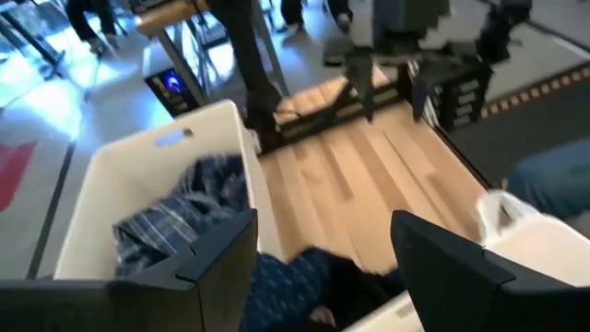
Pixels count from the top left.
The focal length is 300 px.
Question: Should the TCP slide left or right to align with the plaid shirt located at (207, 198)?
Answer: left

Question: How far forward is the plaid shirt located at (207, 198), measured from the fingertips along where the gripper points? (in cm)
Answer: 35.4 cm

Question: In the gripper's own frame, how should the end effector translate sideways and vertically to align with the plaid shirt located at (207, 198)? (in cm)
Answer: 16.2 cm to the left, then 16.0 cm down

